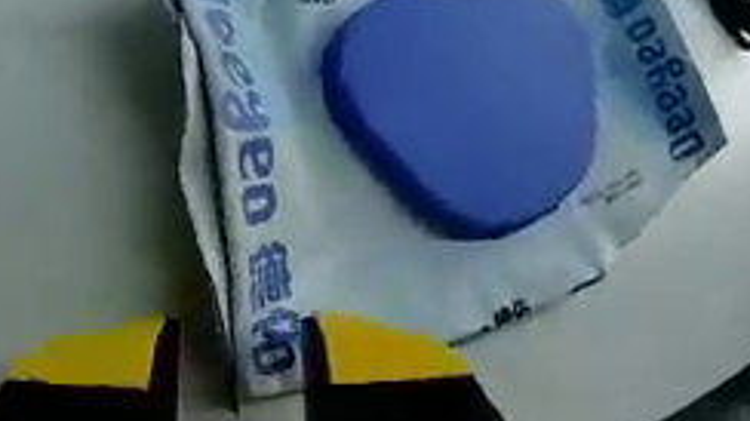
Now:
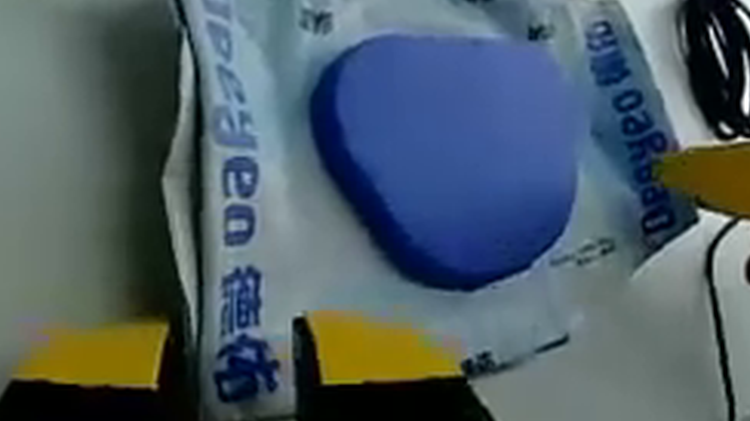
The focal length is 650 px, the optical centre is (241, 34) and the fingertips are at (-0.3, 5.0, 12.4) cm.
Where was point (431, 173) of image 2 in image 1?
[449, 128]
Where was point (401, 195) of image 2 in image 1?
[420, 153]
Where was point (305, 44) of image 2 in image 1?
[308, 17]
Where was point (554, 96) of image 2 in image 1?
[566, 34]
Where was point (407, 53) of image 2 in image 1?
[411, 11]
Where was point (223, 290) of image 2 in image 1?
[251, 268]
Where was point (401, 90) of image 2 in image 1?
[409, 49]
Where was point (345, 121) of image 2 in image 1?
[356, 88]
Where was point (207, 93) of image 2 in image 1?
[213, 81]
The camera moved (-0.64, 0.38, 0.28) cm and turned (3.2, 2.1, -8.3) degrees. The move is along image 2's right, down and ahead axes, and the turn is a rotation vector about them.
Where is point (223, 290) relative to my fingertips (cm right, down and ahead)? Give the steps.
In image 1: (251, 268)
Lens distortion: small
Without the rotation = (251, 268) rotated by (-3.2, -2.1, 8.3) degrees = (190, 307)
Shift in x = 190 − 223 = -33 px
Pixels from centre = 190 − 241 = -51 px
Depth = (focal length × move right − pixels from centre × move ahead) / shift = (650 × (-0.64) − (-51) × 0.28) / (-33) = (-416 − (-14.28)) / (-33) = -401.72 / (-33) = 12.2 cm
Right of the camera ≈ -0.4 cm
Down from the camera ≈ 5.1 cm
Offset = (right, down, depth) − fingertips = (-0.4, 5.1, 12.2) − (-0.3, 5.0, 12.4) = (-0.1, 0.1, -0.2) cm
Would closing now pinch that exact spot? yes
